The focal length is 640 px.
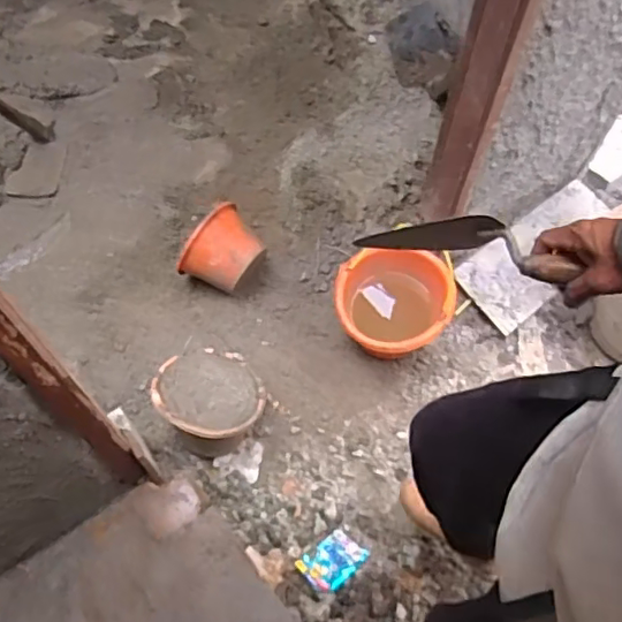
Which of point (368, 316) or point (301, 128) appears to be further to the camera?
point (301, 128)

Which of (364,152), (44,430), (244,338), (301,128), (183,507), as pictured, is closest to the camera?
(44,430)

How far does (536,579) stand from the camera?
1.526ft

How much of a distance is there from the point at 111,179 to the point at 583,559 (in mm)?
1832

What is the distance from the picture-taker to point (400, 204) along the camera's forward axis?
187.6 cm

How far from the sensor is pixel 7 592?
1.312 metres

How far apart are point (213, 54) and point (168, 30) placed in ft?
0.642

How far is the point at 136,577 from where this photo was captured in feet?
4.357

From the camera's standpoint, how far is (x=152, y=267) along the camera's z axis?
5.987 ft

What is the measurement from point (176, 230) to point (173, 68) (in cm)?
63.4

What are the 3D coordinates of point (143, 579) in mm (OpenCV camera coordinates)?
(-352, 566, 1326)

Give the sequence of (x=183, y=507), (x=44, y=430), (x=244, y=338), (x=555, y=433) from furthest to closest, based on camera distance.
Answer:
(x=244, y=338), (x=183, y=507), (x=44, y=430), (x=555, y=433)

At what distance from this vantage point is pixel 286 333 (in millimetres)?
1696

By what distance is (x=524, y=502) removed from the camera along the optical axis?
0.518 m

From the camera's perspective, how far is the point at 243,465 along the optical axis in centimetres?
150.5

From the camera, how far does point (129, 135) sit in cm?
201.3

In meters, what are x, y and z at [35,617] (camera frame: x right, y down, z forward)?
(-0.574, 0.638, 1.302)

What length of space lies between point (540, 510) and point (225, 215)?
49.76 inches

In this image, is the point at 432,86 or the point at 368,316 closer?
the point at 368,316

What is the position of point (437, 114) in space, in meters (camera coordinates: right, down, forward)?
(0.369, -0.575, 1.919)

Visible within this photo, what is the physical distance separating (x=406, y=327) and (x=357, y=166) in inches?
21.47

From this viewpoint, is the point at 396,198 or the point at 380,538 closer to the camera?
the point at 380,538

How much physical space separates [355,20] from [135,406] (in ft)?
4.313
